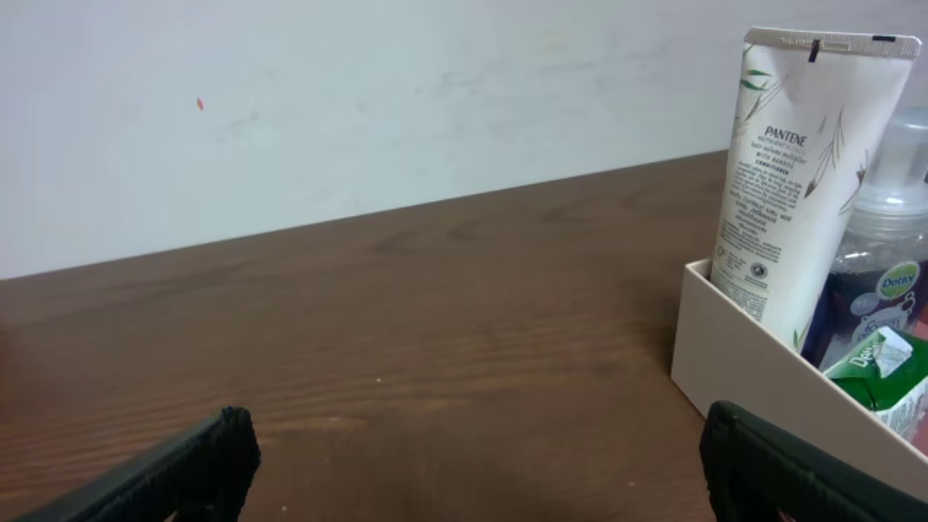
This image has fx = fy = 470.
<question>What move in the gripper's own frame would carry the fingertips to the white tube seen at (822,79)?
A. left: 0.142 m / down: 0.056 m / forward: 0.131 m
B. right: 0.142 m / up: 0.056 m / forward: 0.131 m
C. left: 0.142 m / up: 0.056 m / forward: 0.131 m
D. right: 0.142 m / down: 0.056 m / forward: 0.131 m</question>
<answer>B</answer>
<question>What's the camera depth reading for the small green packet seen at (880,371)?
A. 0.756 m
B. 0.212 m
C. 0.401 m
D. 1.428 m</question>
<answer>B</answer>
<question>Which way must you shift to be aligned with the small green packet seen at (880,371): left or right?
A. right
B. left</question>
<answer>A</answer>
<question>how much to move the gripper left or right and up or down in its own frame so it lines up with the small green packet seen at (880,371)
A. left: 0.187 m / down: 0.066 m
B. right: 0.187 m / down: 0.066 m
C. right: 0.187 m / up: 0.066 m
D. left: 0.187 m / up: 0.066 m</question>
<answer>B</answer>
